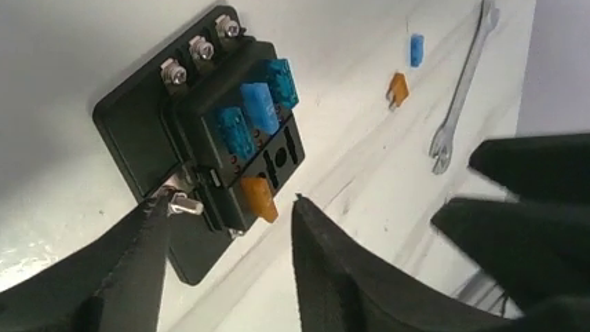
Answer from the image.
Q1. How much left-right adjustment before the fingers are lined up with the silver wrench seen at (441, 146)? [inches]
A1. 6.6 in to the right.

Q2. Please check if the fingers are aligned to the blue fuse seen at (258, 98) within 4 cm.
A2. yes

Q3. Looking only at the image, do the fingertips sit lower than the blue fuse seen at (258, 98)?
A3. Yes.

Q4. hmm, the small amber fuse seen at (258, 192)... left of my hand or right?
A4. Right for the small amber fuse seen at (258, 192).

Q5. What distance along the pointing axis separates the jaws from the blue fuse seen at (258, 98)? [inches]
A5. 1.6 in from the fingertips.

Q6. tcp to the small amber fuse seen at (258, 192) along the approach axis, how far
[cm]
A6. Looks like 2.4 cm.

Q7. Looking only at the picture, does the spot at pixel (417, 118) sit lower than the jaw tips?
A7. No.

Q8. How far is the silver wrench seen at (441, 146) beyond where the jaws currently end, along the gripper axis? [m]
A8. Looks like 0.173 m.

